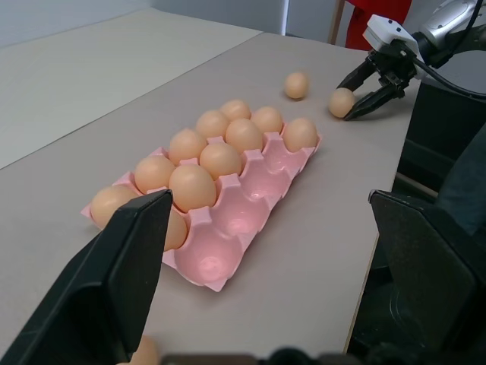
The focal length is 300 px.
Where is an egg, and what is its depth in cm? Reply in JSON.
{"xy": [191, 184], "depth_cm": 24.3}
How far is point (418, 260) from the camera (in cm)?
7.7
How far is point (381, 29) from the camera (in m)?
0.365
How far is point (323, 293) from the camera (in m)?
0.224
